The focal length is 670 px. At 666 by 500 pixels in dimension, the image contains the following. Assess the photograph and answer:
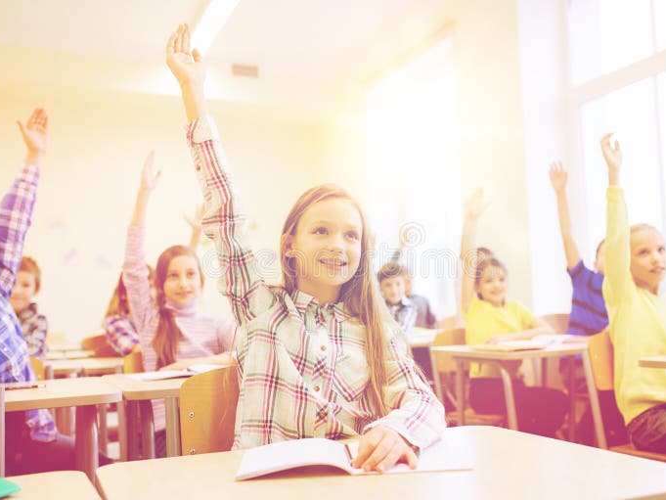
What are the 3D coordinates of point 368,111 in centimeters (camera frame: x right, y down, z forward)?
(36, -142, 685)

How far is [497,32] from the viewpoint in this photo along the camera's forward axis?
15.4 feet

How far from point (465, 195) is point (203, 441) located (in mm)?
4047

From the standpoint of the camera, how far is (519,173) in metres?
4.52

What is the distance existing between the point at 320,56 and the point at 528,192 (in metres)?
2.86

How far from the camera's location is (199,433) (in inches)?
51.0

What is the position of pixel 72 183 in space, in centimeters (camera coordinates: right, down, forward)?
(-251, -64, 658)

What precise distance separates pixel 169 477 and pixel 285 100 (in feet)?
20.4

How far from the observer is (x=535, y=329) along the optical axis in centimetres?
356

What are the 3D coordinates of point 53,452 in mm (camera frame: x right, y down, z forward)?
(-877, 635, 2136)

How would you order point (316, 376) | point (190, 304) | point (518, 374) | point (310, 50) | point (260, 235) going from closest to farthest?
point (316, 376) < point (190, 304) < point (518, 374) < point (310, 50) < point (260, 235)

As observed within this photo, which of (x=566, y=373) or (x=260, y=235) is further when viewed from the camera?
(x=260, y=235)

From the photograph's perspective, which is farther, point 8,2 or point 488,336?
point 8,2

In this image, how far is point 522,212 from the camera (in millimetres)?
4487

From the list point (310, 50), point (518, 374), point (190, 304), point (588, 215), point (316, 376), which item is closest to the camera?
point (316, 376)

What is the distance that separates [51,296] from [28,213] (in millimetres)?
4410

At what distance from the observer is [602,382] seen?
239 centimetres

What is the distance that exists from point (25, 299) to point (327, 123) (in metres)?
4.16

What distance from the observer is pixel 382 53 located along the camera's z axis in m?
6.31

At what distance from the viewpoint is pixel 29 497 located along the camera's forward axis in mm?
777

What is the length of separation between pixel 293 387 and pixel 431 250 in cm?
463

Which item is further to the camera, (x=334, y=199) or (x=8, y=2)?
(x=8, y=2)

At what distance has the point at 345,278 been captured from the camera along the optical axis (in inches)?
52.2
